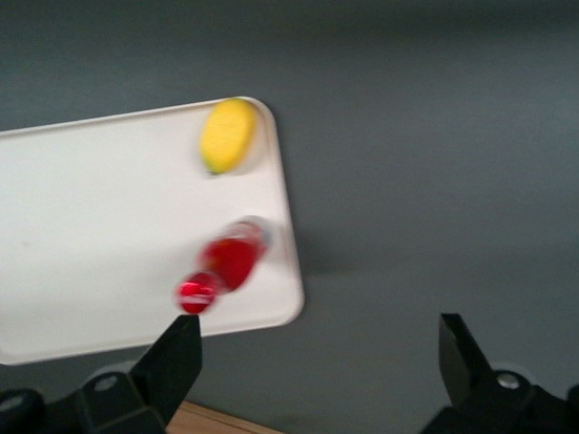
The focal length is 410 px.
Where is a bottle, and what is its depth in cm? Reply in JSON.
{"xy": [225, 261], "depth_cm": 32.8}
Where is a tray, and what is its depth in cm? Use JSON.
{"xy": [112, 203], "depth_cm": 45.6}
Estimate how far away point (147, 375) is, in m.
0.106
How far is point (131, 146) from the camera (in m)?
0.451
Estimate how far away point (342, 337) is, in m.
0.480
